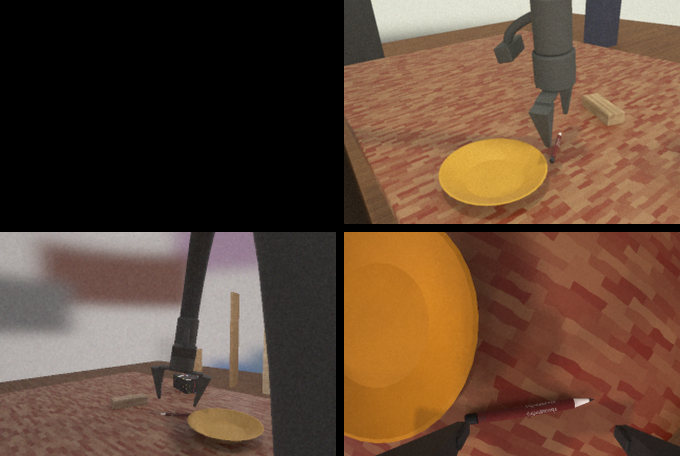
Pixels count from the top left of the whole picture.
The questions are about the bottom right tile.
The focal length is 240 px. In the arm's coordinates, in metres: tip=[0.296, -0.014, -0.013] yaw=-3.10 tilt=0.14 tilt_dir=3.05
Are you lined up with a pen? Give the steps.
Pen: pixel (524, 411)
Spot straight below the gripper: (535, 412)
Error right in the picture ≈ -0.008 m
Error up in the picture ≈ 0.001 m
Picture right, in the arm's axes = (cos(yaw), sin(yaw)) = (cos(-3.10), sin(-3.10)) = (-0.999, -0.042)
Picture up, in the arm's axes = (-sin(yaw), cos(yaw)) = (0.042, -0.999)
Move = error right × picture right + error up × picture up = -0.008 × (-0.999, -0.042) + 0.001 × (0.042, -0.999) = (0.008, -0.001) m
Target = tip + move = (0.296, -0.014) + (0.008, -0.001) = (0.304, -0.015) m
Distance to move = √(0.008² + (-0.001)²) = 0.008 m
Lined up (within 0.02 m)? 0.008 < 0.02, so yes
